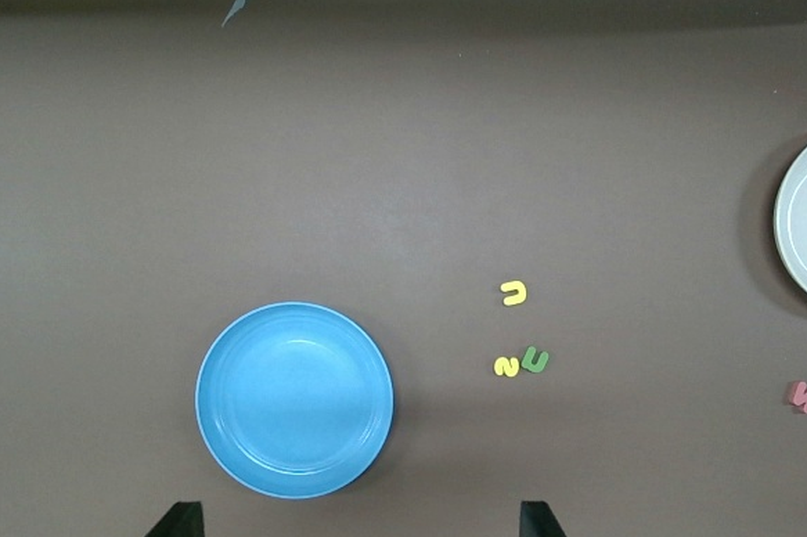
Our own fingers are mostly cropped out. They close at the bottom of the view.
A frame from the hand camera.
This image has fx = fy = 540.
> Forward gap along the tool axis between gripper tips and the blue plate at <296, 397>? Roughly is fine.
0.39m
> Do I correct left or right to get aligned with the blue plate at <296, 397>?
left
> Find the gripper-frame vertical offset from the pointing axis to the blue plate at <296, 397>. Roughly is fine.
down by 0.06m
